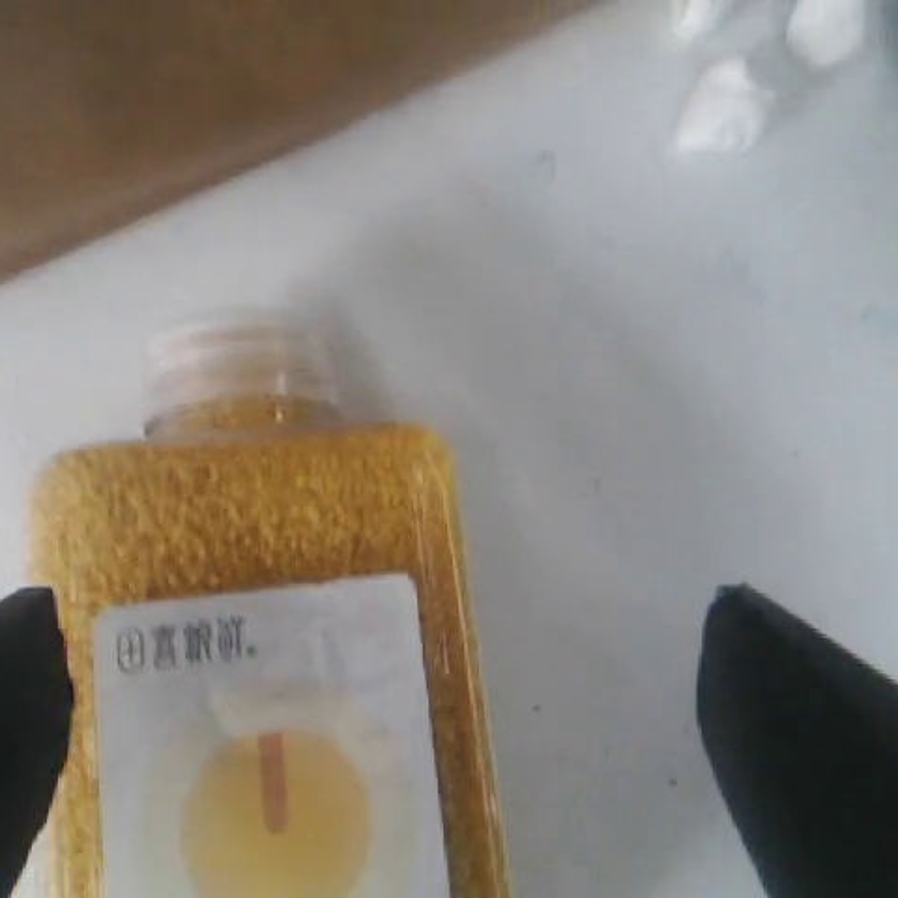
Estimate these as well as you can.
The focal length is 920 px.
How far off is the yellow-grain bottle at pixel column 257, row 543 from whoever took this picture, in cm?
16.8

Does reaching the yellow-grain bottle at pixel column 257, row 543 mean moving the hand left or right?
left

